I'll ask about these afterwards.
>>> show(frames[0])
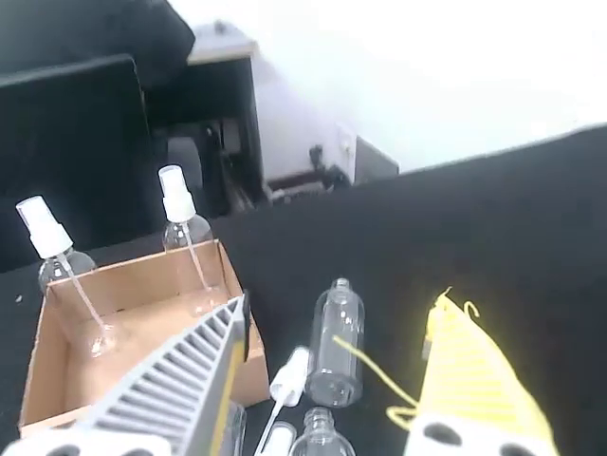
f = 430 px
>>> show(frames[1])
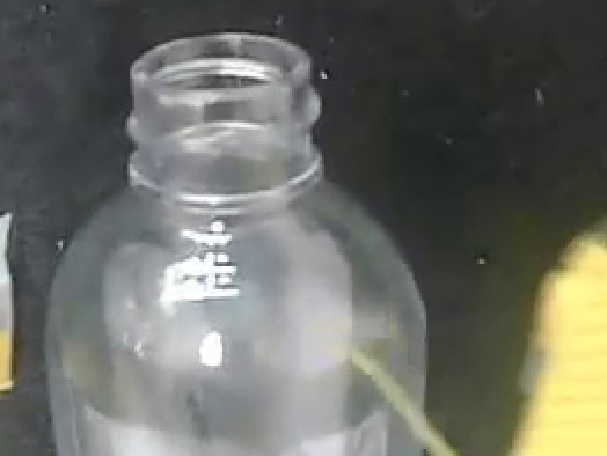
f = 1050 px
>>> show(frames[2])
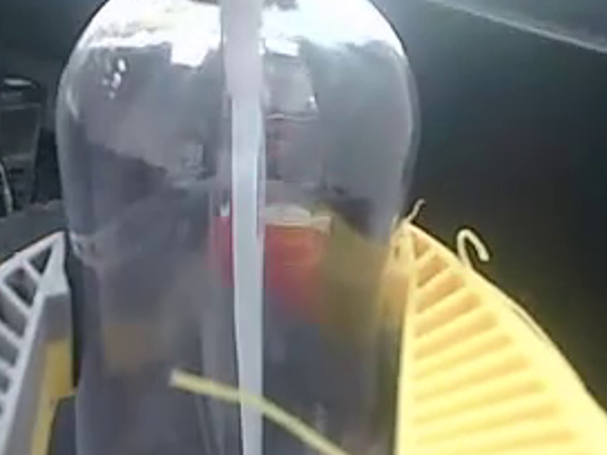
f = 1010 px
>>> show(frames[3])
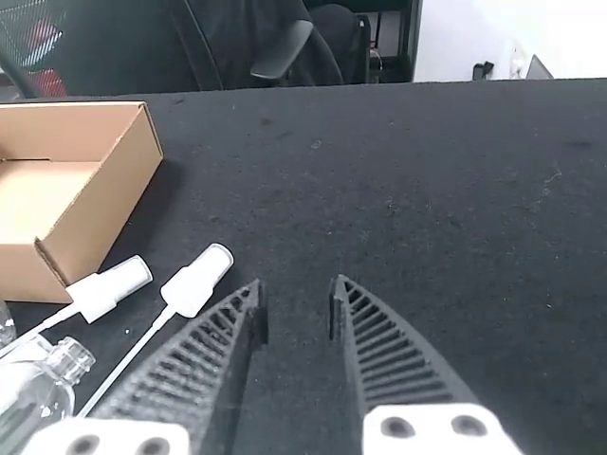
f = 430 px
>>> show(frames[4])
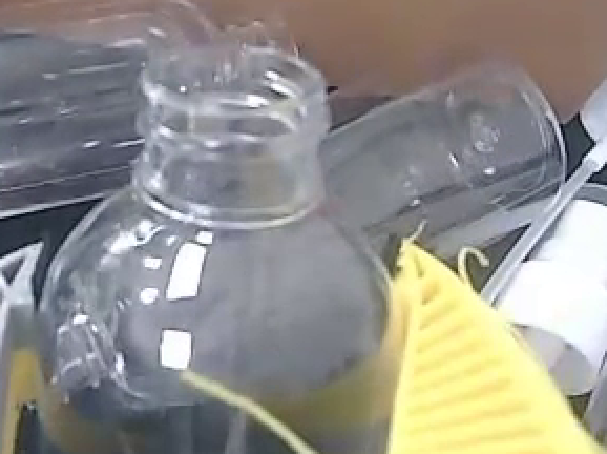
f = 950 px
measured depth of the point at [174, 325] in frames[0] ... 40.5 cm
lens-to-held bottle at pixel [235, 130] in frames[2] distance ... 10.2 cm
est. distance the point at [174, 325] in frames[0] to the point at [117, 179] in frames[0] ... 35.2 cm
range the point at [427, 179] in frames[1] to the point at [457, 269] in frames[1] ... 1.4 cm
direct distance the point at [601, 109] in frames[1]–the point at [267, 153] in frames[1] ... 4.5 cm
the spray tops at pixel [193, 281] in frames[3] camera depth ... 23.8 cm
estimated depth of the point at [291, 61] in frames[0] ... 166.7 cm
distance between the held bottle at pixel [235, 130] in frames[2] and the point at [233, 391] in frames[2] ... 2.9 cm
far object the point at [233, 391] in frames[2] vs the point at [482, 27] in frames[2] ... The point at [482, 27] in frames[2]
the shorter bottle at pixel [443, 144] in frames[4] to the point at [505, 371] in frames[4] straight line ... 9.5 cm
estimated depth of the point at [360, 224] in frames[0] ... 51.5 cm
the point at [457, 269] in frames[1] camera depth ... 14.1 cm
